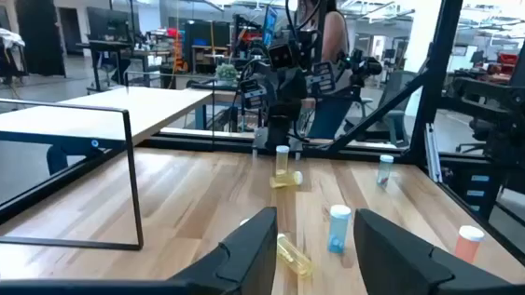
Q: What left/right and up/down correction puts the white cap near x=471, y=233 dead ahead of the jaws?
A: 0.205 m right, 0.141 m down
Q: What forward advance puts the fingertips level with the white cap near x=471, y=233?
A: 0.221 m
